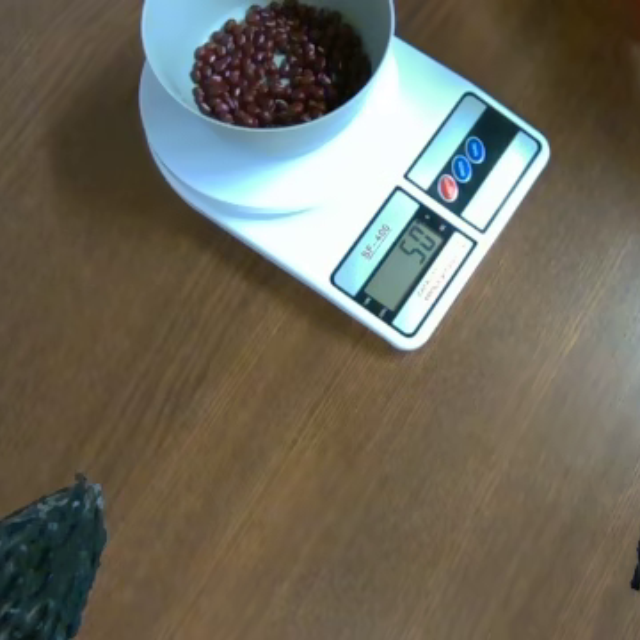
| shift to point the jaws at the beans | 5.6 cm to the left and 6.0 cm up |
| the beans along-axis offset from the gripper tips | 27.1 cm |
